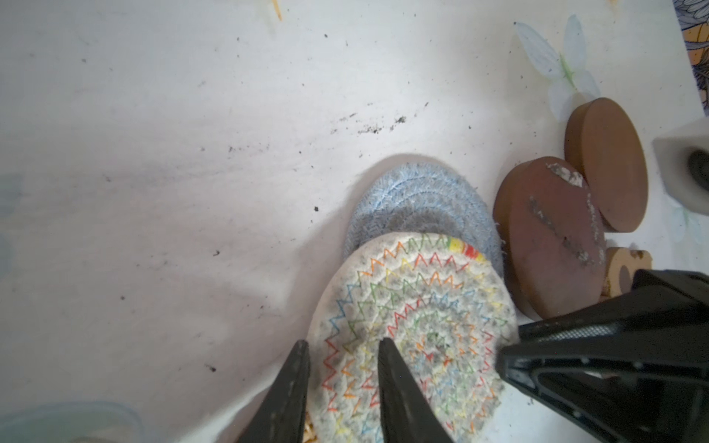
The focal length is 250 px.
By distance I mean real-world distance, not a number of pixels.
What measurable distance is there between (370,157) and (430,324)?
81 mm

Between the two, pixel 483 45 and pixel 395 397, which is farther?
pixel 483 45

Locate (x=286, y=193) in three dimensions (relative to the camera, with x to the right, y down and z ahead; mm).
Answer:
(-27, -8, 112)

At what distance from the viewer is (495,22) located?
0.611ft

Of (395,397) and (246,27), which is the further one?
(246,27)

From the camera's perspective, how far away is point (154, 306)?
9.0cm

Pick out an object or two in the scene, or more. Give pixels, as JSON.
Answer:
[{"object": "white coiled-rope coaster", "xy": [414, 329]}]

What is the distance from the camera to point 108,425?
82 mm

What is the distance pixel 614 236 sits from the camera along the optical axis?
22.2 cm

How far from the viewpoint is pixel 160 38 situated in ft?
0.33

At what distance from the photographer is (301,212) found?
11.4cm

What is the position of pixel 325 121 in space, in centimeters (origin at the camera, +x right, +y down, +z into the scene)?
(-1.0, -4.3, 12.4)

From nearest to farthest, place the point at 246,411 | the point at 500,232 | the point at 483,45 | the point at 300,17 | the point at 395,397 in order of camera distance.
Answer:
the point at 395,397 < the point at 246,411 < the point at 300,17 < the point at 500,232 < the point at 483,45

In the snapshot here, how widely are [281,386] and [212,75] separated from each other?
114 mm

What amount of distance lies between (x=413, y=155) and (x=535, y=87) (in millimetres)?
140

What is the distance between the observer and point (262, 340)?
0.336ft

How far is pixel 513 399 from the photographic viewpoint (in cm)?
15.2

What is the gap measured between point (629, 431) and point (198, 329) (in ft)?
0.59
